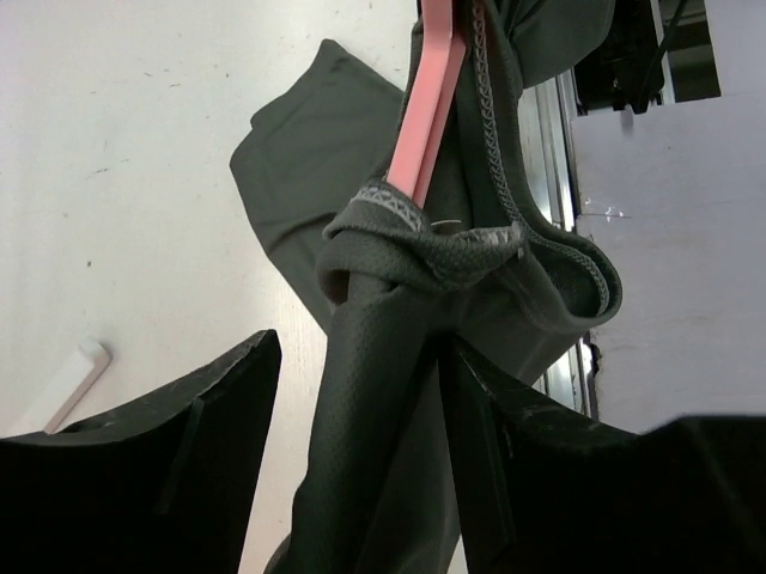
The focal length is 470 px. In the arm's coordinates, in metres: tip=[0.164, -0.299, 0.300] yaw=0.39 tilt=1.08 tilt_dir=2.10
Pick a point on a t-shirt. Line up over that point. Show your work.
T-shirt: at (383, 383)
Going straight down, the gripper lands at: (452, 364)
Offset right in the image ≈ 0.019 m, after correcting for the viewing angle (in raw pixels, the point is left of the landing spot)
Offset up in the image ≈ -0.011 m
Image right, in the arm's axes = (cos(yaw), sin(yaw)) = (cos(0.39), sin(0.39)) = (0.925, 0.380)
Image up, in the arm's axes = (-sin(yaw), cos(yaw)) = (-0.380, 0.925)
Move = offset right × image right + offset up × image up = 0.019 × (0.925, 0.380) + (-0.011) × (-0.380, 0.925) = (0.022, -0.003) m
Goal = tip + move = (0.164, -0.299) + (0.022, -0.003) = (0.186, -0.302) m
Distance to move = √(0.022² + (-0.003)²) = 0.022 m
Lined up to begin with (within 0.02 m)? 0.022 ≥ 0.02, so no
